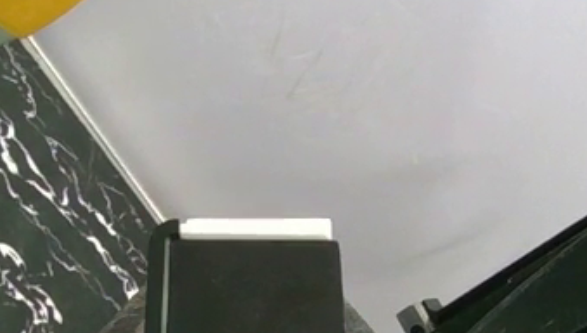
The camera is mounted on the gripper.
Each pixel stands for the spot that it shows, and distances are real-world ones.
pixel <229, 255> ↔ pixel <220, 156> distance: 74.5 centimeters.
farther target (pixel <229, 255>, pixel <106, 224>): Pixel <106, 224>.
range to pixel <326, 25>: 75.5 centimeters.
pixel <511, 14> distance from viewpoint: 73.1 centimeters.
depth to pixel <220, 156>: 82.8 centimeters.
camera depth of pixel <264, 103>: 79.7 centimeters.
